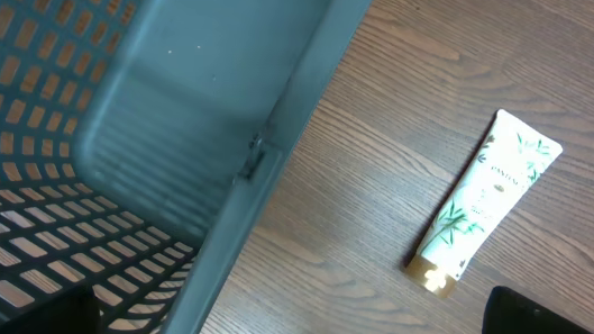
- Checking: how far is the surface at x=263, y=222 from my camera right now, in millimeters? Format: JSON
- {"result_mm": 436}
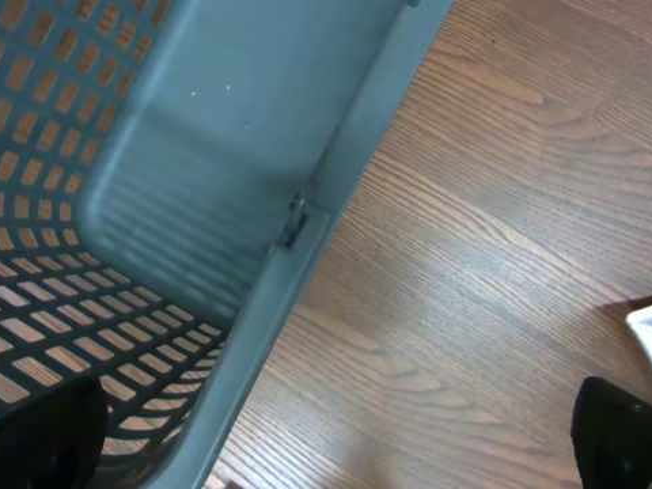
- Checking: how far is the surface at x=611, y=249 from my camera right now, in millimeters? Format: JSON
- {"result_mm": 401}
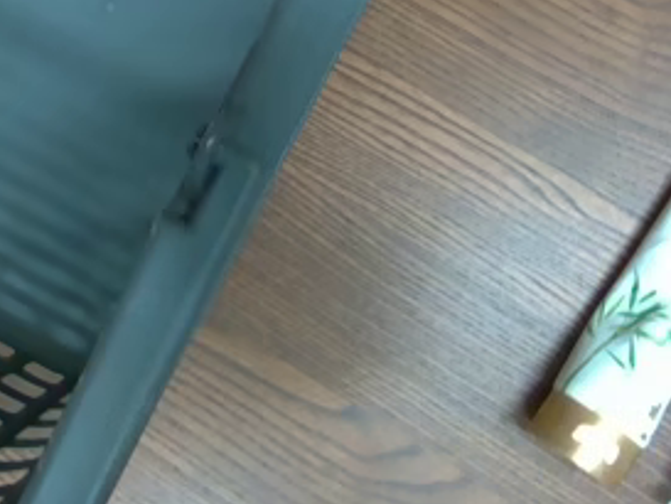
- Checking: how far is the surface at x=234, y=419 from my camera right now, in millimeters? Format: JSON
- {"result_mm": 438}
